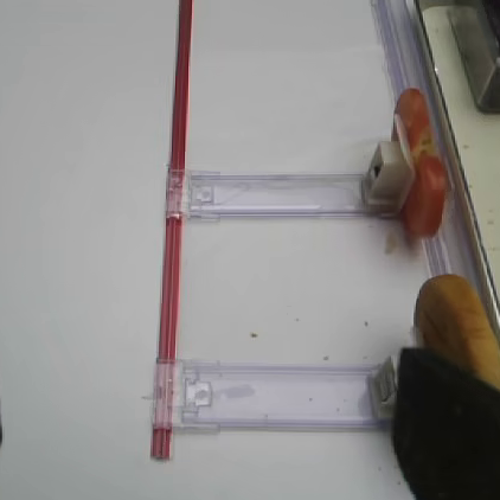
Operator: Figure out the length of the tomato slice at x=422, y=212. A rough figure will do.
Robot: about 5 cm
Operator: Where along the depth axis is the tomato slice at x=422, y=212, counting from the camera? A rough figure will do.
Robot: about 33 cm
